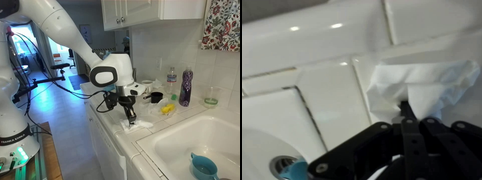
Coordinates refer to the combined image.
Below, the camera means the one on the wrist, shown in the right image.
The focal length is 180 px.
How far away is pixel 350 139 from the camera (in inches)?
4.28

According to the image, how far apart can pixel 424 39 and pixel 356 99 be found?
0.081 metres

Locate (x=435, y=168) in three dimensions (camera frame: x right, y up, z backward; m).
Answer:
(0.035, -0.037, -0.083)

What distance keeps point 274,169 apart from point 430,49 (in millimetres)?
574

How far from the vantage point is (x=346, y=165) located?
0.292 ft

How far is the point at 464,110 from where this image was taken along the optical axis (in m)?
0.163

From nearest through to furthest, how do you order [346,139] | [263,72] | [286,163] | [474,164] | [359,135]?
[474,164]
[359,135]
[263,72]
[346,139]
[286,163]

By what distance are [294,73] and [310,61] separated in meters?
0.020

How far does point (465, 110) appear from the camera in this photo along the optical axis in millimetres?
163

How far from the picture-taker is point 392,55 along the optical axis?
15.0cm

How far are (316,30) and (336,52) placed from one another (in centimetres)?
2.2

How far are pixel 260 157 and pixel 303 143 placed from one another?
1.358ft

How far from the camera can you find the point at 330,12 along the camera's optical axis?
0.142 metres

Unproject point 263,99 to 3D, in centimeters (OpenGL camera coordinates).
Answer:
(-9.5, -1.0, -18.7)

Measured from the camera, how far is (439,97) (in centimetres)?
14.4

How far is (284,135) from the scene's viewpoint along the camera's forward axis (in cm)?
20.6

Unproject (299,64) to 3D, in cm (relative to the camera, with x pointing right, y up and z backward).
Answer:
(-5.4, 2.2, -16.5)

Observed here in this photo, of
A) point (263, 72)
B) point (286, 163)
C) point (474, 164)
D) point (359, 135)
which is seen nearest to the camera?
point (474, 164)

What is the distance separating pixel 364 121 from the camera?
0.184m

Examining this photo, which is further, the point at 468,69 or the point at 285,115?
the point at 285,115

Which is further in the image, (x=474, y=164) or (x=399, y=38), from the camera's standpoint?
(x=399, y=38)

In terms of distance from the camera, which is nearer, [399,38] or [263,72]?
[399,38]
